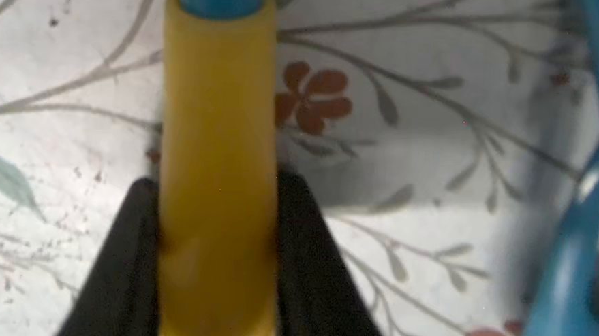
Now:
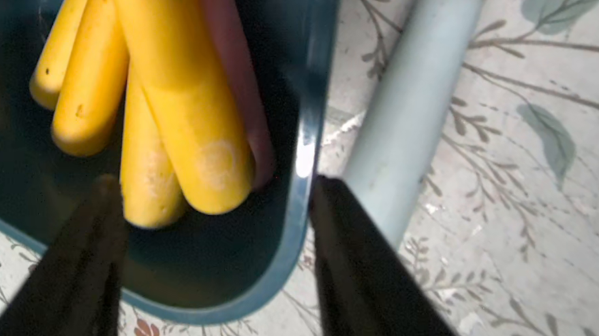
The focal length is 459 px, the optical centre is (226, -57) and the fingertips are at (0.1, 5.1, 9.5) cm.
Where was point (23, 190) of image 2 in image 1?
out of view
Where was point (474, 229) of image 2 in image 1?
[23, 308]
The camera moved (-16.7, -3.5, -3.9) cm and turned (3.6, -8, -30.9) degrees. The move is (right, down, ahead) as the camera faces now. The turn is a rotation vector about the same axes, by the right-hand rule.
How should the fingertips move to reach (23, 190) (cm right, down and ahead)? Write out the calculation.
In image 1: out of view, so can't triangulate
Depth ≈ 17.4 cm
Right of the camera ≈ -7.7 cm
Down from the camera ≈ 8.7 cm
Offset = (right, down, depth) − fingertips = (-7.7, 8.7, 17.4) − (0.1, 5.1, 9.5) = (-7.8, 3.6, 7.9) cm
Is that point where the fingertips would close? no
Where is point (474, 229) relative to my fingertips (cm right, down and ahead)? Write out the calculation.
In image 1: (23, 308)
Lens distortion: small
Without the rotation = (23, 308) rotated by (-3.6, 8, 30.9) degrees = (-71, 188)
Disparity in x = -71 − 474 = -545 px
Pixels from centre = -71 − 226 = -297 px
Depth = (focal length × move right − pixels from centre × move ahead) ÷ disparity = (459 × (-16.7) − (-297) × (-3.9)) ÷ (-545) = (-7665.3 − 1158.3) ÷ (-545) = -8823.6 ÷ (-545) = 16.2 cm
Right of the camera ≈ 8.8 cm
Down from the camera ≈ 9.4 cm
Offset = (right, down, depth) − fingertips = (8.8, 9.4, 16.2) − (0.1, 5.1, 9.5) = (8.7, 4.3, 6.7) cm
Is that point where the fingertips would close? no
